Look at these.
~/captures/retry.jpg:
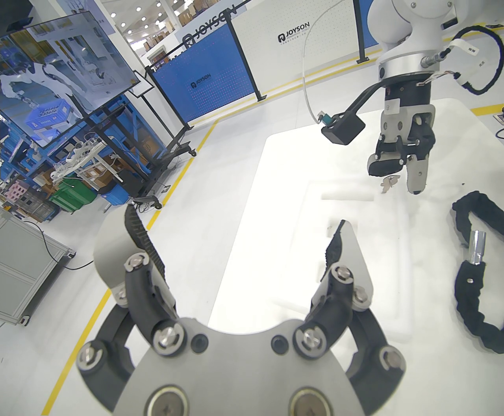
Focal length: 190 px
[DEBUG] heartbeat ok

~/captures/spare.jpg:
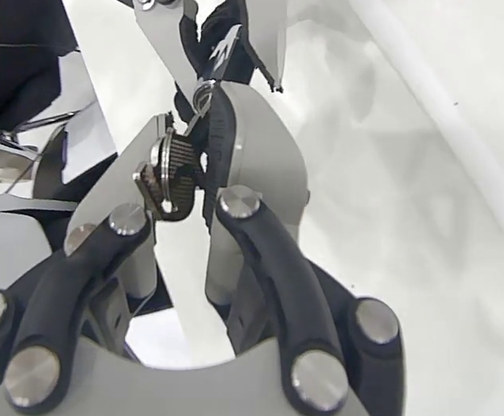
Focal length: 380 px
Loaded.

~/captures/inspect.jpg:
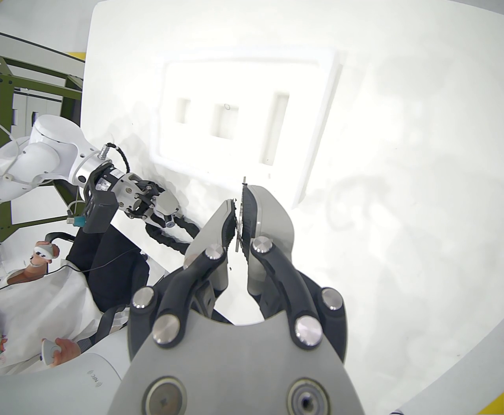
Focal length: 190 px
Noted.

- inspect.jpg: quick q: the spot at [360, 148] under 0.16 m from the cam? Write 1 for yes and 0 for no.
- 0
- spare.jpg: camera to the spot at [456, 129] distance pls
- That's 0.23 m.
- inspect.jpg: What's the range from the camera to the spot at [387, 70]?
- I'd say 0.21 m.
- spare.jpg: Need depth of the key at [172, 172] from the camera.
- Close to 0.11 m.
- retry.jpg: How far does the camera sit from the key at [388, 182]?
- Approximately 0.31 m.
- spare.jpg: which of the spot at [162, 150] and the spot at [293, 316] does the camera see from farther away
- The spot at [162, 150] is the farther one.
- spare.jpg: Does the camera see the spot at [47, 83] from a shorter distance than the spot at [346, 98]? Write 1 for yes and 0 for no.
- 0
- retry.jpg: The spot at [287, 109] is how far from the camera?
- Approximately 2.31 m.
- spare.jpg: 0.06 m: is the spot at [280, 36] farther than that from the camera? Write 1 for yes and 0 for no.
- 1
